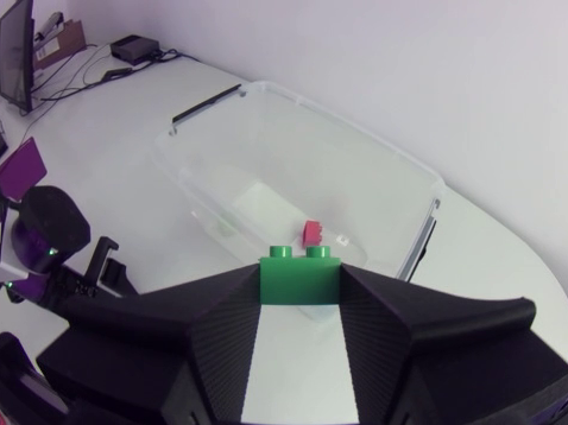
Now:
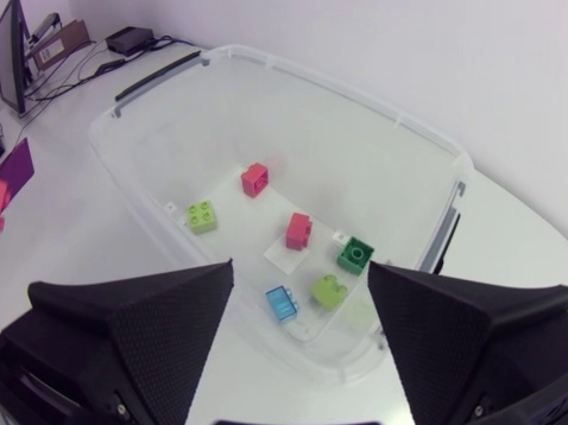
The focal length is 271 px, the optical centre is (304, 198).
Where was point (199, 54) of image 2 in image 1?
[239, 86]
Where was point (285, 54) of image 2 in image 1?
[289, 80]
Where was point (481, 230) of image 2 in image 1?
[453, 237]
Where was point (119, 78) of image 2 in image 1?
[126, 87]
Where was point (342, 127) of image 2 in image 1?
[352, 157]
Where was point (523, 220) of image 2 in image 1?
[489, 229]
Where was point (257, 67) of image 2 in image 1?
[286, 103]
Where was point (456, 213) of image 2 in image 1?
[433, 220]
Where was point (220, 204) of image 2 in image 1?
[242, 211]
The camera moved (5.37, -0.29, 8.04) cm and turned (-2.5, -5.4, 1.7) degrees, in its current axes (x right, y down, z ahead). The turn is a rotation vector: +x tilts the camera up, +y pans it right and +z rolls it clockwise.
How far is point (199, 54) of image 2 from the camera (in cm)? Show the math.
Match in image 1: (239, 86)
Lens distortion: too large to triangulate
Estimated depth ≈ 24.3 cm
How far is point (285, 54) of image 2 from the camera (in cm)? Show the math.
Match in image 1: (289, 80)
Lens distortion: too large to triangulate
Estimated depth ≈ 52.7 cm
